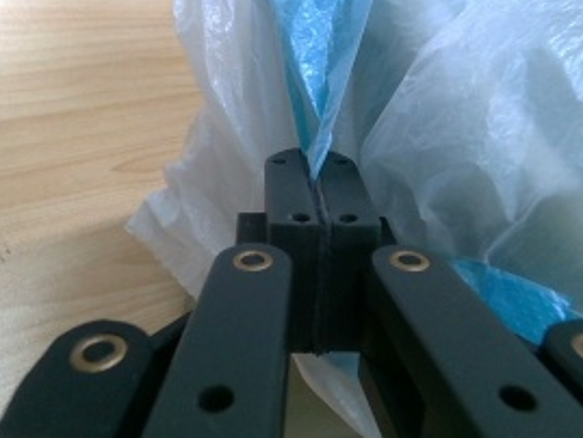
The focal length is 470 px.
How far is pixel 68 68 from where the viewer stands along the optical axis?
0.292m

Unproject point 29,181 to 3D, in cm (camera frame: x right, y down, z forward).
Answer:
(-13.8, -2.0, 24.1)

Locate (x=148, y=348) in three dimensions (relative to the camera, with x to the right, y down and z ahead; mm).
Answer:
(-19, 17, 63)

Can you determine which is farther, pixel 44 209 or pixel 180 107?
pixel 180 107

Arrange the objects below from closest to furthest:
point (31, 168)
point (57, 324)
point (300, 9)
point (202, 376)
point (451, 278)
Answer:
point (202, 376), point (451, 278), point (300, 9), point (57, 324), point (31, 168)

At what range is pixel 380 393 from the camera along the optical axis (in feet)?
0.258

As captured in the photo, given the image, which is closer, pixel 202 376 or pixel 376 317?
pixel 202 376

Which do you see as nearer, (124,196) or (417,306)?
(417,306)

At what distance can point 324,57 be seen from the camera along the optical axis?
0.121 m

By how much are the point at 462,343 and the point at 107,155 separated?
0.256 meters

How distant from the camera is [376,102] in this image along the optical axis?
5.35 inches

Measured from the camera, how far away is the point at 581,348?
6.2 cm

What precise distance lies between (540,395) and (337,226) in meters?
0.044

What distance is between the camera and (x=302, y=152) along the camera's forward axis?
125 millimetres

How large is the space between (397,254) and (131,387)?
48 mm

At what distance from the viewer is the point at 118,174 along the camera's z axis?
271mm

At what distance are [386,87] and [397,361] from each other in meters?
0.084

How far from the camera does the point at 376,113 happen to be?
0.136 m

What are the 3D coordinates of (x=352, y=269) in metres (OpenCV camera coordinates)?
(0.011, 0.010, 0.090)

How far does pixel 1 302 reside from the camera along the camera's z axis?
20.7cm

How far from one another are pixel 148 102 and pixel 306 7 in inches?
8.48

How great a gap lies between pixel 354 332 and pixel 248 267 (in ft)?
0.096

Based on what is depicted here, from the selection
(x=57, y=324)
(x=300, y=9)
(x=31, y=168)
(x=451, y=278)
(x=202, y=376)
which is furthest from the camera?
(x=31, y=168)
